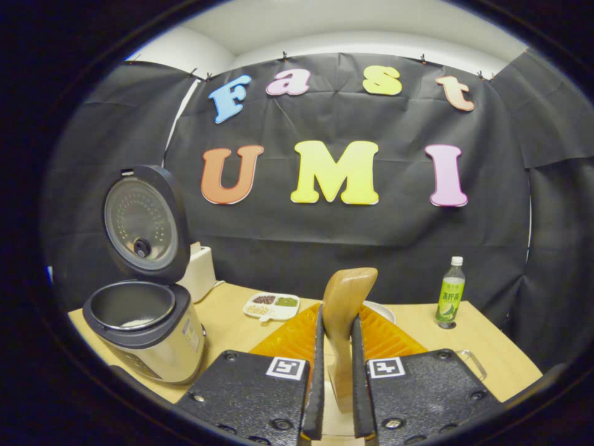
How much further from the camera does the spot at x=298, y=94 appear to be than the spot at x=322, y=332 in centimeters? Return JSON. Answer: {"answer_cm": 66.4}
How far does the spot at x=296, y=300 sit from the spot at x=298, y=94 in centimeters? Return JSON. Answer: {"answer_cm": 99.1}
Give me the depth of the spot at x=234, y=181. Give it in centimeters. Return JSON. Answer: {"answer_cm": 81.5}
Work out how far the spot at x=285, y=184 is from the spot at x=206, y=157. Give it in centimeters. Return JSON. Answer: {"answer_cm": 43.0}
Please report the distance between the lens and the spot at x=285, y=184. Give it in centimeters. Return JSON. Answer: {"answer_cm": 78.9}
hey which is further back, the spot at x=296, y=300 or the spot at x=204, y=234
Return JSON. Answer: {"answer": "spot at x=204, y=234"}
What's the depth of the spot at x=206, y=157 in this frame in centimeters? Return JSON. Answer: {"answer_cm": 81.9}
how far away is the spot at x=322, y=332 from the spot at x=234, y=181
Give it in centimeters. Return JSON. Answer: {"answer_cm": 82.1}
